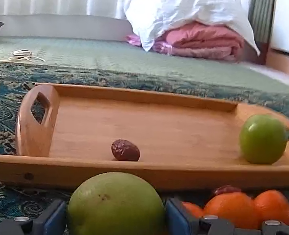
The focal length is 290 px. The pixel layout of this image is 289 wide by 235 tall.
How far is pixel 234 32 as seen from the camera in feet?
5.006

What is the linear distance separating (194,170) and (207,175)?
0.047 feet

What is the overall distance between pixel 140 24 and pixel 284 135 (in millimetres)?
1351

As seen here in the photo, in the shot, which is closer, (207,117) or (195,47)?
(207,117)

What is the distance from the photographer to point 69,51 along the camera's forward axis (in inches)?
43.16

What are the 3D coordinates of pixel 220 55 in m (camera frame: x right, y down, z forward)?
(0.439, -0.355, 1.569)

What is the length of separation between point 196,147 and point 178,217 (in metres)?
0.218

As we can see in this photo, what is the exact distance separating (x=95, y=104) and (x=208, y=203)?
10.90 inches

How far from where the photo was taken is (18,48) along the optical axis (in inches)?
41.56

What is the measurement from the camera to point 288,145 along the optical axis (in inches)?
14.28

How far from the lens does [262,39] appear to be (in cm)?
181.2

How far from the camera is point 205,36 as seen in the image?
1.476 meters

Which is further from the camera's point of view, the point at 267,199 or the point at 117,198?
the point at 267,199

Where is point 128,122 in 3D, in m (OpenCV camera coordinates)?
(-0.021, 0.006, 0.373)

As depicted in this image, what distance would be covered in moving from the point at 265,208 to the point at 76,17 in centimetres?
170.9

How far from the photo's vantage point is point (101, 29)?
173.2cm

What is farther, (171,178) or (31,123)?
(31,123)

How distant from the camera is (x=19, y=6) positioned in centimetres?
154.6

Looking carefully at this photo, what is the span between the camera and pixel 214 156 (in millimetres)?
314

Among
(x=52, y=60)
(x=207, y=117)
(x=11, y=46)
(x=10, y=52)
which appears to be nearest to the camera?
(x=207, y=117)

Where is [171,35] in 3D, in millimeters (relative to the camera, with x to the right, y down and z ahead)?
(145, -430, 1458)

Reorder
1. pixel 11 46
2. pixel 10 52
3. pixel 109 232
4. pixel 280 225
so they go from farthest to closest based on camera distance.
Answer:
pixel 11 46 > pixel 10 52 > pixel 109 232 > pixel 280 225

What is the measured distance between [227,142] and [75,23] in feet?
5.097
